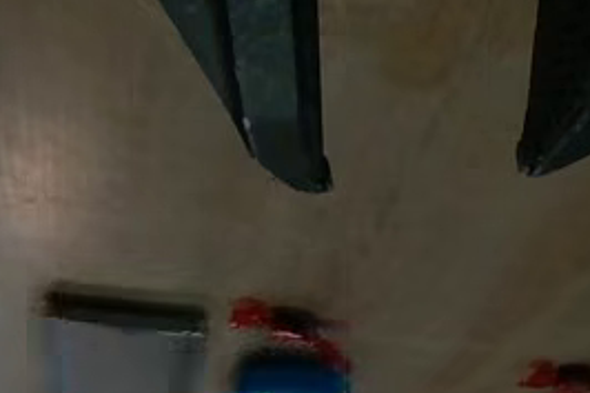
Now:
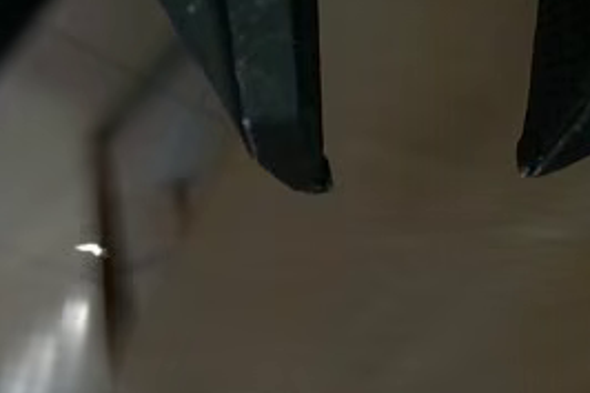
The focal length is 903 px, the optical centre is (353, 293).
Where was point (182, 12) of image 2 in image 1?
on the gripper
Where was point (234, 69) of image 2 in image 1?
on the gripper
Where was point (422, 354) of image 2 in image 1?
hidden
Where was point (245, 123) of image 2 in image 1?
on the gripper
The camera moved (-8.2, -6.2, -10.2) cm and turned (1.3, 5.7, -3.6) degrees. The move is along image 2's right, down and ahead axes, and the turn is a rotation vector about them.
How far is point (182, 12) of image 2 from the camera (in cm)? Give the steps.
Same point in image 1: it moves with the camera, so can't triangulate
Depth by eye ~ 7.7 cm
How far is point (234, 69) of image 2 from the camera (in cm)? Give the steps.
Same point in image 1: it moves with the camera, so can't triangulate
Depth by eye ~ 8.1 cm
